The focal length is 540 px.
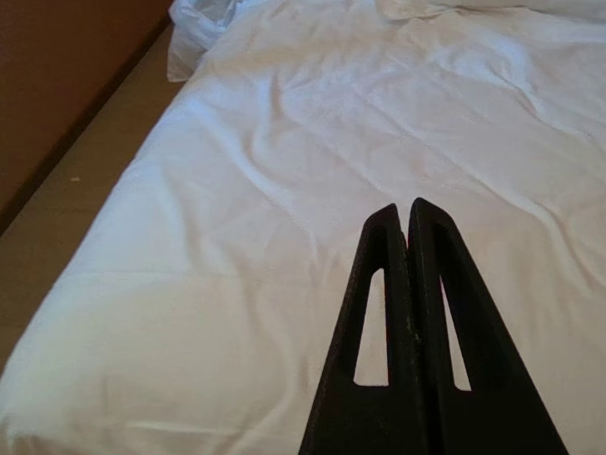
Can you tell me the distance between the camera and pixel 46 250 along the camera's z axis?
1.45m

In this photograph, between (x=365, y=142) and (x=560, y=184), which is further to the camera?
(x=365, y=142)

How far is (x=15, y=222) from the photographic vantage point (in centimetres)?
155.0

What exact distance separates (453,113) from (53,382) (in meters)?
0.57

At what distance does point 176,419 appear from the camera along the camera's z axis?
18.71 inches

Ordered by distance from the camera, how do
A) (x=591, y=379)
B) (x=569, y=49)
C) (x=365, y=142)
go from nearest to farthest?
1. (x=591, y=379)
2. (x=365, y=142)
3. (x=569, y=49)

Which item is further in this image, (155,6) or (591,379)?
(155,6)

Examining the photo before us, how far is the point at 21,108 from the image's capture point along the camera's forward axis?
5.331ft

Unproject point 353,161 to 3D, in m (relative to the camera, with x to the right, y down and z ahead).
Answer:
(0.063, -0.082, 0.669)

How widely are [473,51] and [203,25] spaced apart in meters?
0.65

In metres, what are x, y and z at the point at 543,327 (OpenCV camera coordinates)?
(0.214, 0.088, 0.462)

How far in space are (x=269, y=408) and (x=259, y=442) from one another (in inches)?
1.11

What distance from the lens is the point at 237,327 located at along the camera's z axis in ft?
1.66

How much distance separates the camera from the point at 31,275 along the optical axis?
1.39 metres

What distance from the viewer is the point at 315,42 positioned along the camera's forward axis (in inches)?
36.62

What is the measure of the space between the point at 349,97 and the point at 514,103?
0.23m

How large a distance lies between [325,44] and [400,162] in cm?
35.6

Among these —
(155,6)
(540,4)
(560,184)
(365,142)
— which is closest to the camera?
(560,184)

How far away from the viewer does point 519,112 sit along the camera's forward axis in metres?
0.73

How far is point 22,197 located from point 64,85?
0.42 meters

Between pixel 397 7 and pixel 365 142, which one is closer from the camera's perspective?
pixel 365 142

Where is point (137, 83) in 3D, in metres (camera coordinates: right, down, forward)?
(-0.593, -0.520, 2.046)

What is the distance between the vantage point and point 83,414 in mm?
493
